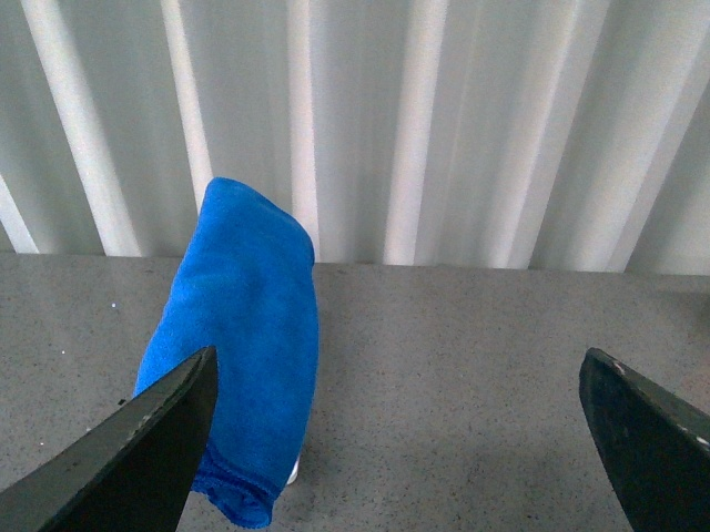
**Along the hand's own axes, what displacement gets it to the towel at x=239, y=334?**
9.0 cm left; 12.4 cm down; 17.2 cm forward

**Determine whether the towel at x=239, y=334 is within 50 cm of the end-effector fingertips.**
Yes

